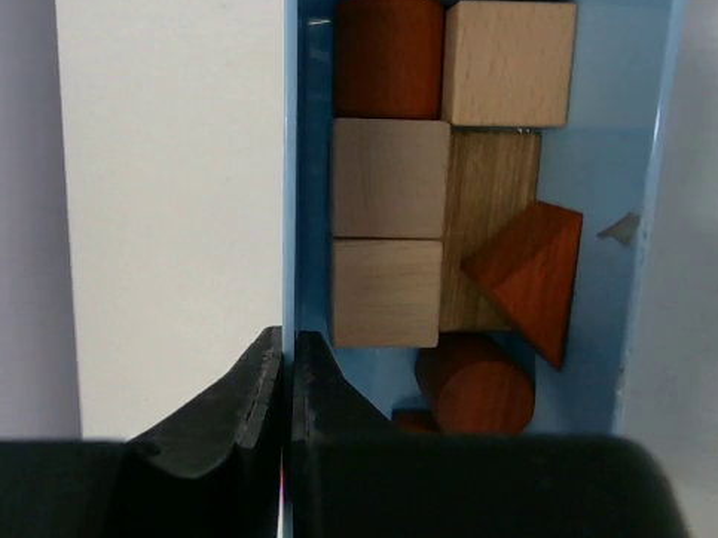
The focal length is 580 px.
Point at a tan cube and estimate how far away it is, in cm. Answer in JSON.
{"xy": [509, 61], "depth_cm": 14.3}
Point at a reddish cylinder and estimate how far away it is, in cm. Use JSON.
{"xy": [390, 54], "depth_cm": 14.2}
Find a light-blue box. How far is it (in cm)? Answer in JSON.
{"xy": [309, 133], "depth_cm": 16.3}
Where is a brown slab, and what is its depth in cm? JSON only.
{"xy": [497, 185], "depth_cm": 16.1}
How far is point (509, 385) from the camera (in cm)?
15.9
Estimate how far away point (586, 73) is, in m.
0.14
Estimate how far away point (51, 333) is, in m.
0.43
